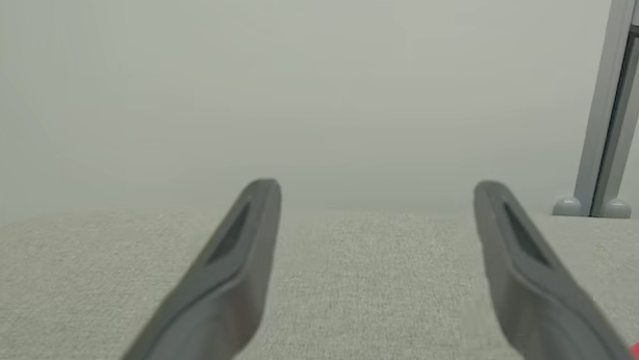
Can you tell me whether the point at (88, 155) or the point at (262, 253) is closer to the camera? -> The point at (262, 253)
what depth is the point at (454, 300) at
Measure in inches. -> Approximately 12.7 inches
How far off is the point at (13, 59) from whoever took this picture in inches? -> Approximately 30.3 inches
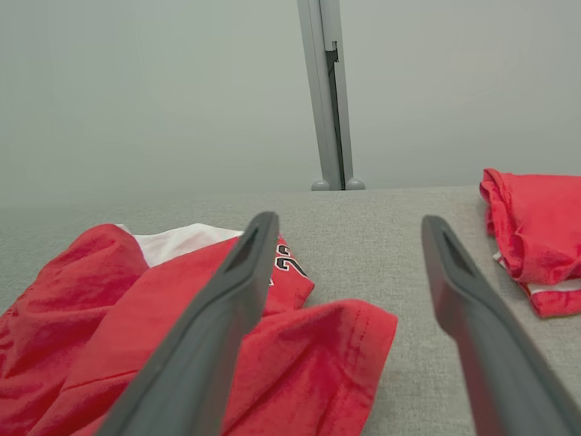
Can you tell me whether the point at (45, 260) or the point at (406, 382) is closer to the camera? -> The point at (406, 382)
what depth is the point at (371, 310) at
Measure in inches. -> Approximately 6.3 inches
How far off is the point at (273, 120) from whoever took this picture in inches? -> Approximately 27.8 inches
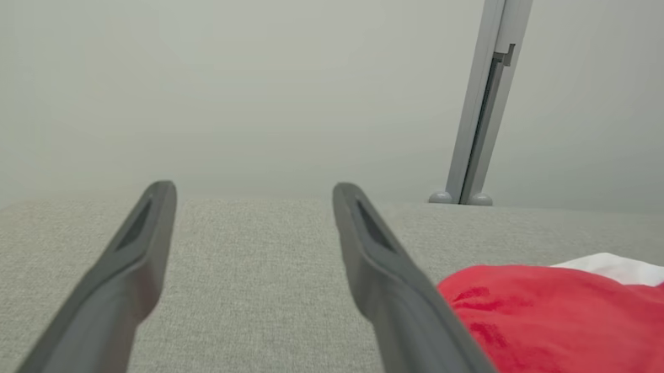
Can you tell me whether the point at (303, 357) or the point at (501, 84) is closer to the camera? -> The point at (303, 357)
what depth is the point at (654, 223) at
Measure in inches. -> Approximately 18.9 inches
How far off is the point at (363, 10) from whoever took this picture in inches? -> Approximately 25.6 inches
